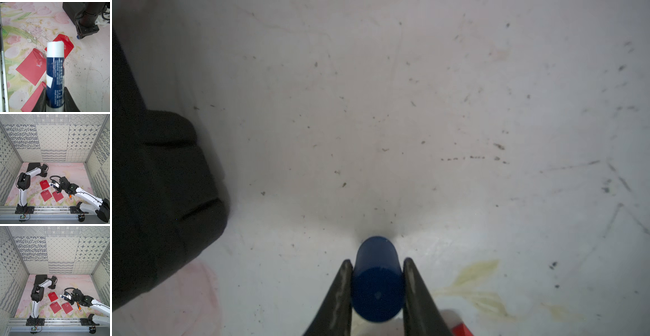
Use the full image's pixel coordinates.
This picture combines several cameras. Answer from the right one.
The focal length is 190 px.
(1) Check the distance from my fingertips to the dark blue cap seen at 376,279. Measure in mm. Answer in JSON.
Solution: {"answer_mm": 18}
